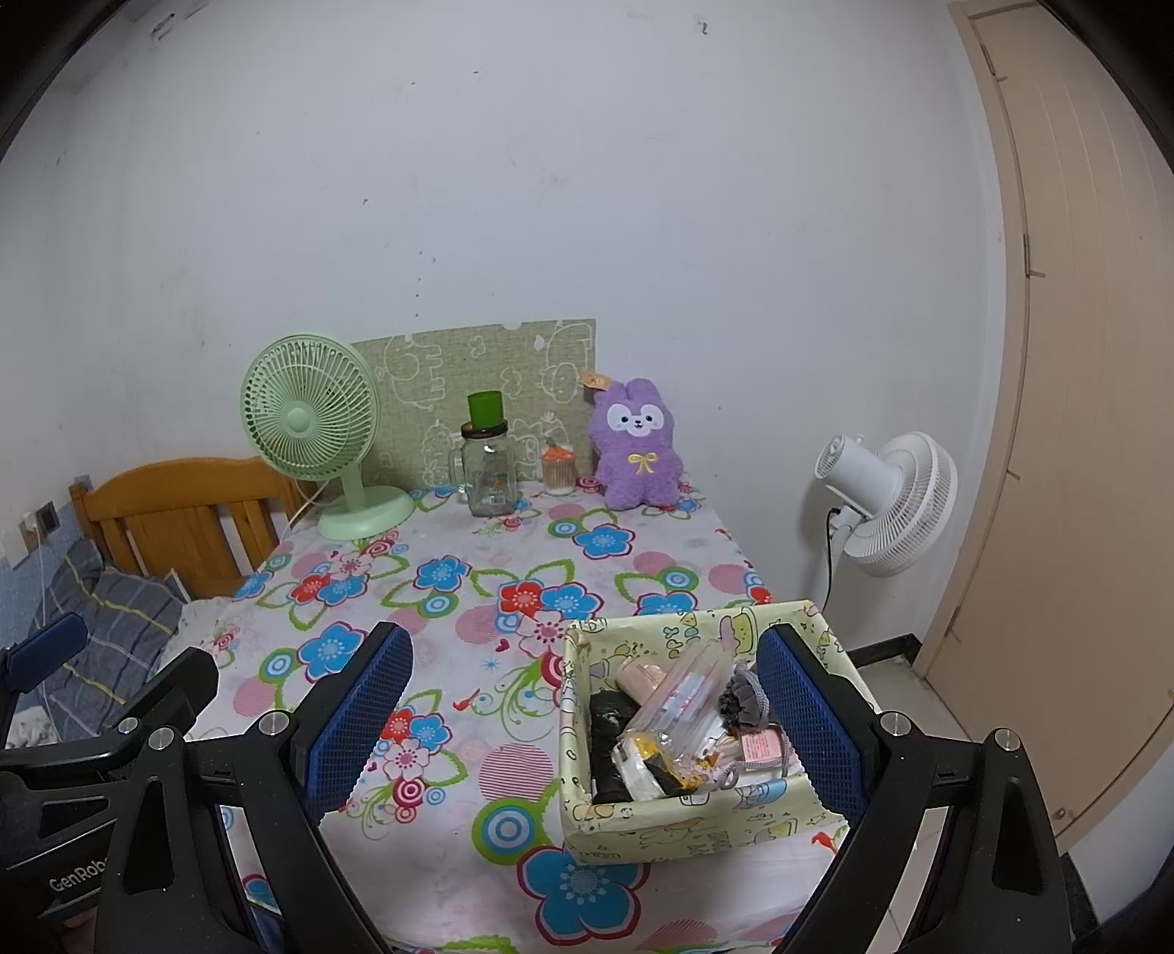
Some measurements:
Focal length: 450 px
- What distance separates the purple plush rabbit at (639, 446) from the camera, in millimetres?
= 682
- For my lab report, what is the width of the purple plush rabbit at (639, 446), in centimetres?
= 12
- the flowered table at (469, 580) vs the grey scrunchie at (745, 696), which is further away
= flowered table
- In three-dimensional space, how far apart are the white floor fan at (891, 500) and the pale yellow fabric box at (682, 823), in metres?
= 0.71
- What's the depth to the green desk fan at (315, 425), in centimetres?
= 52
